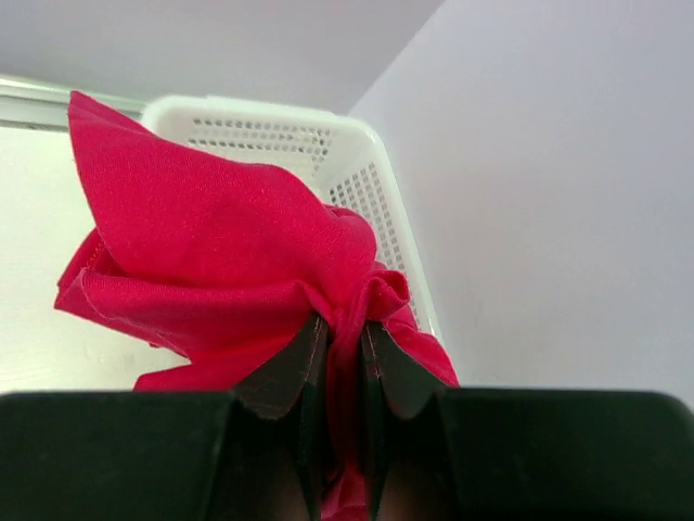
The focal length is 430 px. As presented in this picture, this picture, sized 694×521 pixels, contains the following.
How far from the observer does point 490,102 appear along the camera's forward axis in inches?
16.14

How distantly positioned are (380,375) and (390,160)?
473mm

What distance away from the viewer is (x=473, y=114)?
1.402 feet

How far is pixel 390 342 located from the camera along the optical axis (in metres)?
0.109

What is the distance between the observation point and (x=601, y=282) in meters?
0.341

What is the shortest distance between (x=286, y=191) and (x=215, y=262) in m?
0.031

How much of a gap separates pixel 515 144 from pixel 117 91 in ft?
1.365

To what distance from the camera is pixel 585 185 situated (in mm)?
345

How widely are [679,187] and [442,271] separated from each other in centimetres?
23.1

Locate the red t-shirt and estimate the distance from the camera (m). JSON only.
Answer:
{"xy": [217, 239], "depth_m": 0.130}

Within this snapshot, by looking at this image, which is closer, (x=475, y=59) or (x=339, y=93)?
(x=475, y=59)

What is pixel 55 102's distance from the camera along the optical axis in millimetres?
429

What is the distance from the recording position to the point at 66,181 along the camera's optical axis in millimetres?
411

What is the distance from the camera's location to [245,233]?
130mm

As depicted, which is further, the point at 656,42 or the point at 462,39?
the point at 462,39

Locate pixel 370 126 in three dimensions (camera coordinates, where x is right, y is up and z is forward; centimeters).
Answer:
(3.6, 17.3, 55.9)

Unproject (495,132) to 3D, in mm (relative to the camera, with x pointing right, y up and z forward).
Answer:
(146, 121, 409)

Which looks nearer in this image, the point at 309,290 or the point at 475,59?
the point at 309,290

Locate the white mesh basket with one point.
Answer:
[271,125]
